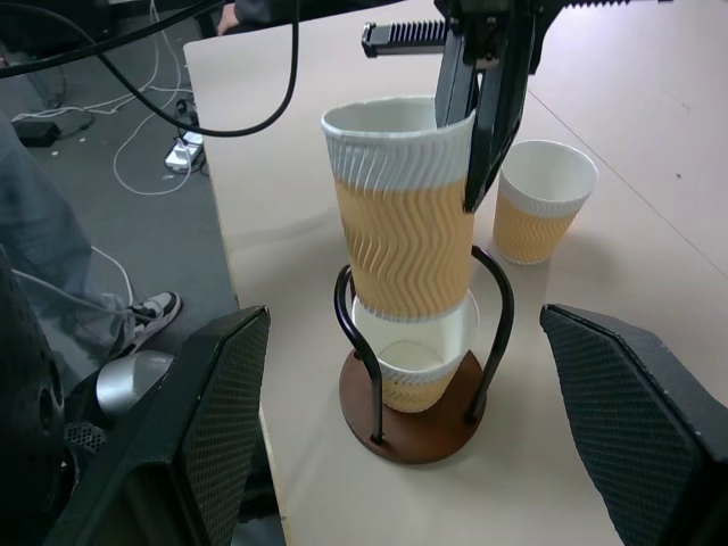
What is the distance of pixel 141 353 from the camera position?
0.48 meters

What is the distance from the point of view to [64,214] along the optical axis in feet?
2.76

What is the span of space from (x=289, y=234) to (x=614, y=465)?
0.37m

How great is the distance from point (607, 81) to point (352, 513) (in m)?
0.58

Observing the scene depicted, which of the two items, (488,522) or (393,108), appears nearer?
(393,108)

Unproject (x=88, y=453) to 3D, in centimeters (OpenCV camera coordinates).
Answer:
(-21.9, 14.3, 36.0)

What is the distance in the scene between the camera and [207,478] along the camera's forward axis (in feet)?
0.21

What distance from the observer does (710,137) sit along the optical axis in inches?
19.12

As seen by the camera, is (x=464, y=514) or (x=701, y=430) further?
(x=464, y=514)

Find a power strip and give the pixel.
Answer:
(183, 148)

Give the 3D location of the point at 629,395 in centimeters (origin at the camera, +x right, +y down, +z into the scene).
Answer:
(4.3, 1.9, 7.1)

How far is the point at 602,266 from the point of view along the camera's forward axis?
0.38m

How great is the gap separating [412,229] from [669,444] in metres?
0.13

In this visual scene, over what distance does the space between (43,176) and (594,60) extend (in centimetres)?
90.9

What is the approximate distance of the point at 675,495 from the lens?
0.06 m

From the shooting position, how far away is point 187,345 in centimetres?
7.7

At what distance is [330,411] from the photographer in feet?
1.06

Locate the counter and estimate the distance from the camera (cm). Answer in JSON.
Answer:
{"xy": [637, 205], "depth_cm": 42.6}

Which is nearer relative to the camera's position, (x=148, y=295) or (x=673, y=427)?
(x=673, y=427)

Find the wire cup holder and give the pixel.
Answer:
[437,435]
